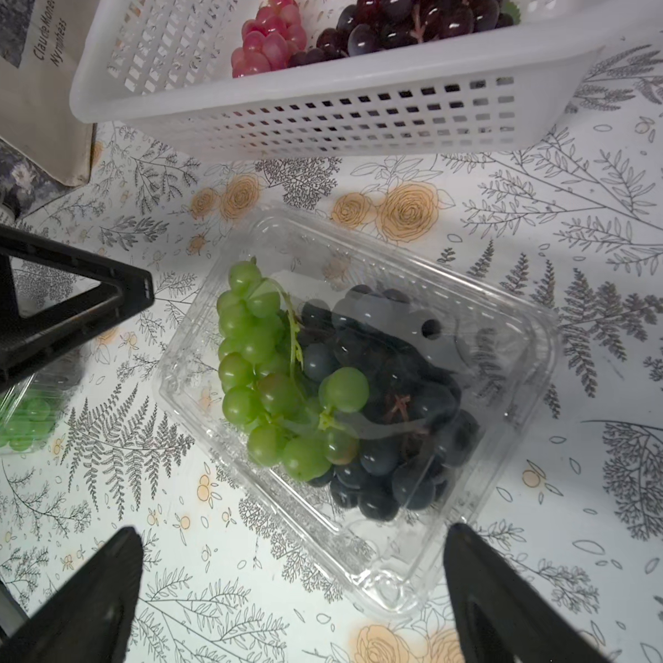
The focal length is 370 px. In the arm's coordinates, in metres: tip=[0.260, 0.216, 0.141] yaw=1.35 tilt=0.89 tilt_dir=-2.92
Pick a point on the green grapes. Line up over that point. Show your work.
Green grapes: at (269, 389)
Spot straight below the gripper: (383, 510)
Gap right in the image ≈ -0.048 m
Gap up in the image ≈ 0.053 m
Image right, in the arm's axes = (cos(yaw), sin(yaw)) = (cos(1.35), sin(1.35)) = (0.219, 0.976)
Image up, in the arm's axes = (-sin(yaw), cos(yaw)) = (-0.976, 0.219)
Move = gap right × image right + gap up × image up = -0.048 × (0.219, 0.976) + 0.053 × (-0.976, 0.219) = (-0.062, -0.035) m
Target = tip + move = (0.260, 0.216) + (-0.062, -0.035) = (0.198, 0.181) m
Distance to move = √((-0.062)² + (-0.035)²) = 0.071 m
Lined up before moving (within 0.02 m)? 0.071 ≥ 0.02, so no
